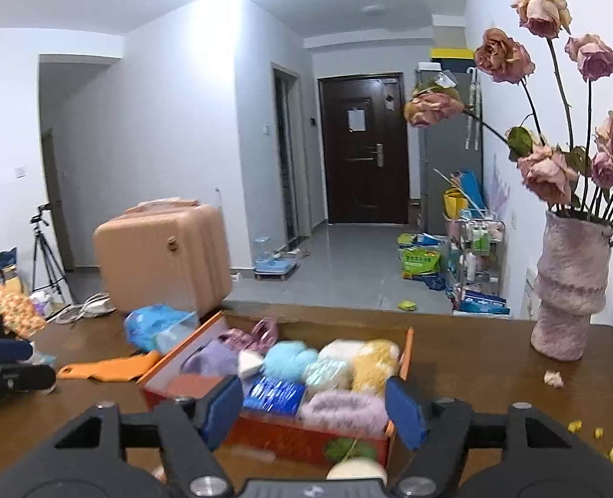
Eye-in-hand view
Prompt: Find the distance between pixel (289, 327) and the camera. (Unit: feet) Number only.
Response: 2

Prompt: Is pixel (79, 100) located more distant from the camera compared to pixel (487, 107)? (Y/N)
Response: Y

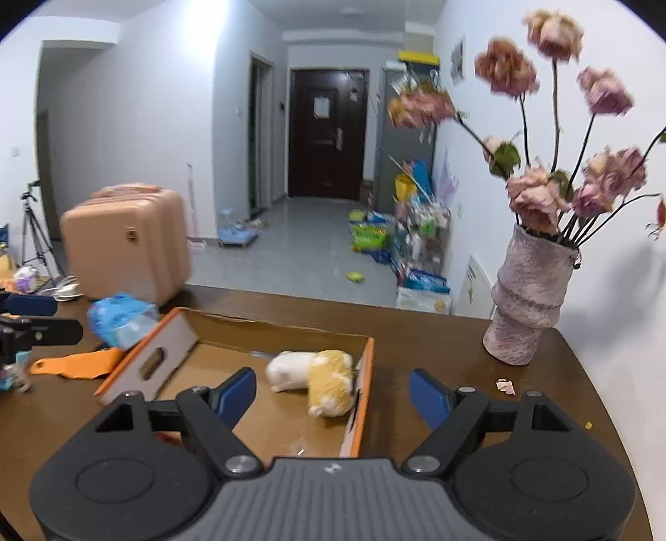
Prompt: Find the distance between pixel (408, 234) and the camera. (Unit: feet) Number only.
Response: 7

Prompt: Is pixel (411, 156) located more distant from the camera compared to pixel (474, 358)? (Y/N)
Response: Y

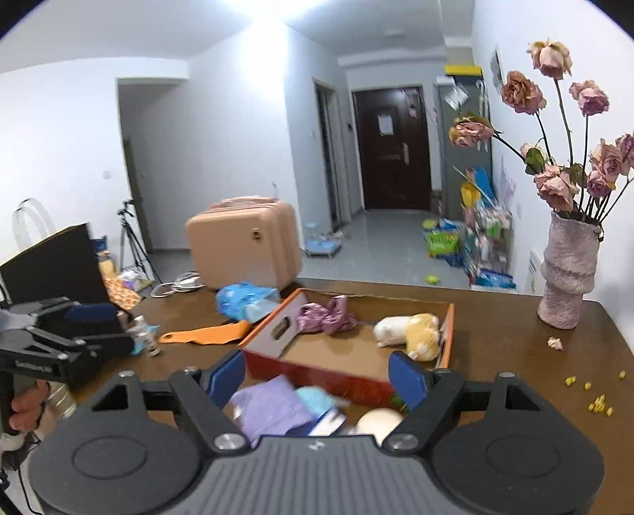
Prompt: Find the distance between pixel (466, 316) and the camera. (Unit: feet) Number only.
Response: 2

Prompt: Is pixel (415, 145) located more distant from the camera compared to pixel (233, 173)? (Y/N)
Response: Y

